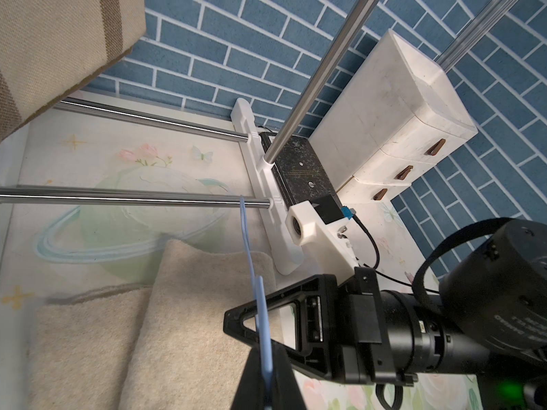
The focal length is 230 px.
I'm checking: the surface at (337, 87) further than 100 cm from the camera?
no
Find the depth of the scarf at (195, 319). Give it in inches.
10.2
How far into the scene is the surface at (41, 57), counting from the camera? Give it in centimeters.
20.2
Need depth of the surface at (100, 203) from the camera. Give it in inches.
11.3
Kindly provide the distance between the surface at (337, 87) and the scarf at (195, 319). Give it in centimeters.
61.3
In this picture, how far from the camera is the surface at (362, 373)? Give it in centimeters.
13.0
